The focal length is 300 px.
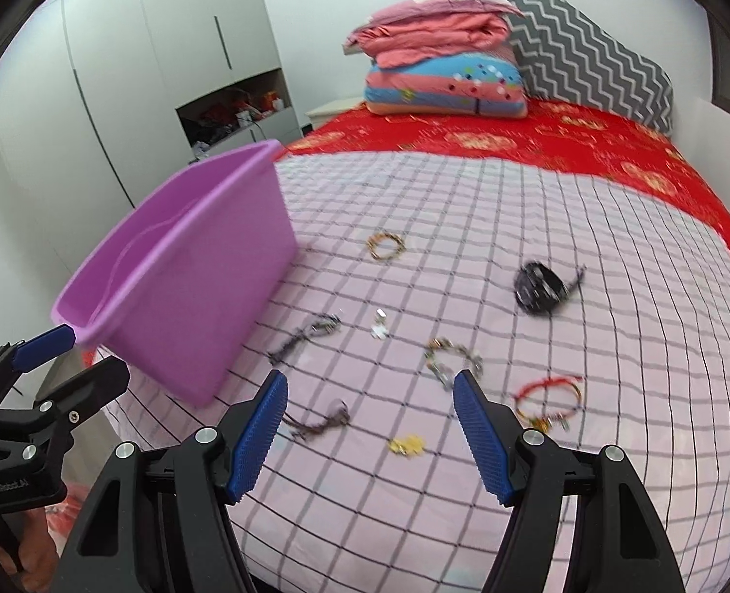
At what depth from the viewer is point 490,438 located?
0.247 feet

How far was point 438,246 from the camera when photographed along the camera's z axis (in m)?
0.435

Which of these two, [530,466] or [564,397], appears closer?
[530,466]

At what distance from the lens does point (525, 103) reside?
0.820m

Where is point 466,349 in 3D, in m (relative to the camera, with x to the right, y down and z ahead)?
(0.113, 0.058, 0.314)

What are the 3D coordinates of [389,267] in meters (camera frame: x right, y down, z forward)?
(0.034, -0.041, 0.420)

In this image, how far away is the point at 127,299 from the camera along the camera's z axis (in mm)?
182

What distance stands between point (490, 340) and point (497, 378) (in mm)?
50

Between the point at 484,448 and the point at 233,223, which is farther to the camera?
the point at 233,223

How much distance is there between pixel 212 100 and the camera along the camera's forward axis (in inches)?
67.79

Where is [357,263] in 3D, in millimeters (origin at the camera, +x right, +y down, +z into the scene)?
(-10, -48, 438)

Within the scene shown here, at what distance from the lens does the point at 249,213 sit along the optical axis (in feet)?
1.108

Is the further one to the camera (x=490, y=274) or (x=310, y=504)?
(x=490, y=274)

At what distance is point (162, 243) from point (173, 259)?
2.0 cm

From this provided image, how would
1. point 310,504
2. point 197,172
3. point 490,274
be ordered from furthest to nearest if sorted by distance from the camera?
point 197,172, point 490,274, point 310,504

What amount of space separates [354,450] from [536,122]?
1.234 metres

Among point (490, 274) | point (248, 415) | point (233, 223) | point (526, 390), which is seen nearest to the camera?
point (248, 415)

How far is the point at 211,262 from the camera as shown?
288mm

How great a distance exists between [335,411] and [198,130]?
2.159 metres

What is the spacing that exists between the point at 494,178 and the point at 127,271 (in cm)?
71.6

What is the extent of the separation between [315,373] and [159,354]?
0.172 meters

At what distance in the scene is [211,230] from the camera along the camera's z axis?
277mm
